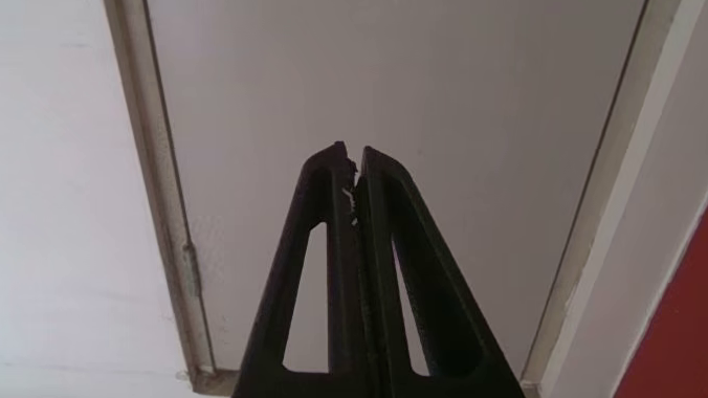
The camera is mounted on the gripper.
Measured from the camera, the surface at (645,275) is 89.7 cm away.
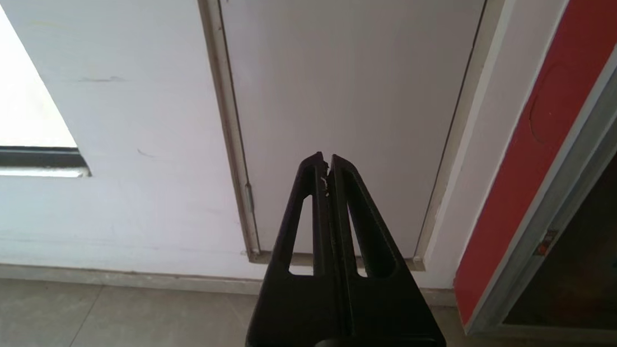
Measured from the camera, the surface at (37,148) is 102.5 cm away.
